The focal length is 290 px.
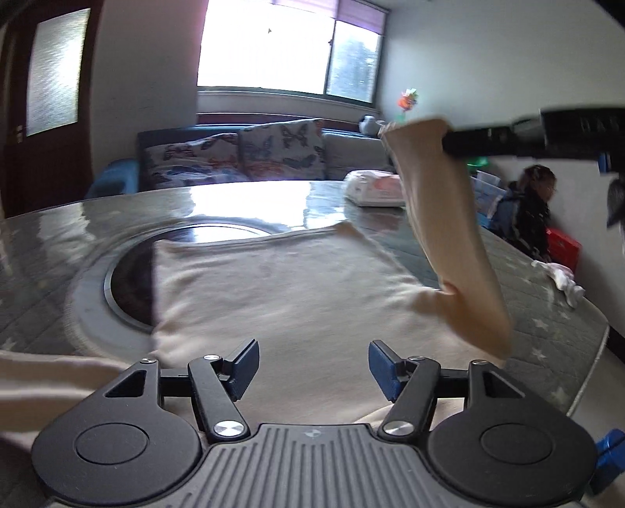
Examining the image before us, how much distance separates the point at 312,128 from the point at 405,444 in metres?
2.148

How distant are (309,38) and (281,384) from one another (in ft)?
10.572

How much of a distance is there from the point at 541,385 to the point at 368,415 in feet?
0.631

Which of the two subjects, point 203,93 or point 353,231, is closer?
point 353,231

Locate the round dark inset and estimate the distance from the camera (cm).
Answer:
(128, 280), 28.2 cm

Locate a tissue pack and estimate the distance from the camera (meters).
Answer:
(375,188), 0.562 meters

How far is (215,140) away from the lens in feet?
5.401

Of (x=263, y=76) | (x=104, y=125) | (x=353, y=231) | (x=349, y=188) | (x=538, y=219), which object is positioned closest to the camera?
(x=353, y=231)

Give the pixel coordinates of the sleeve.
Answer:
(445,230)

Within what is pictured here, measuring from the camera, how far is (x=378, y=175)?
1.860 ft

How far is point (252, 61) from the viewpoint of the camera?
217.4 centimetres

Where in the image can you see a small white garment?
(562, 279)

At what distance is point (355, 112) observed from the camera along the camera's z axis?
279.3 centimetres

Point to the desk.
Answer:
(58, 249)

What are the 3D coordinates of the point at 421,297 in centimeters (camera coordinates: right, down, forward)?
(11.5, 2.4, 28.9)

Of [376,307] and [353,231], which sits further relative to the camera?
[353,231]

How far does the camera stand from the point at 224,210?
0.473m

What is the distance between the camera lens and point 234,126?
175.0cm

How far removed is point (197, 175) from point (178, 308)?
1526 mm

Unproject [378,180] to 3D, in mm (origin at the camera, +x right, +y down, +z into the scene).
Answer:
(138, -194, 563)

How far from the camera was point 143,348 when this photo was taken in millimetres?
207

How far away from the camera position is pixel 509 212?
1.219 meters
